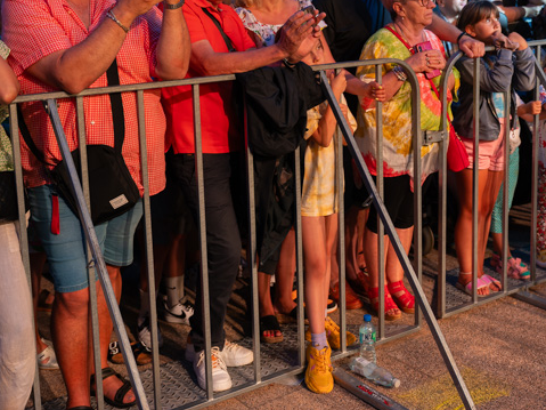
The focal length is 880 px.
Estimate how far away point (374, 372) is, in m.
3.996
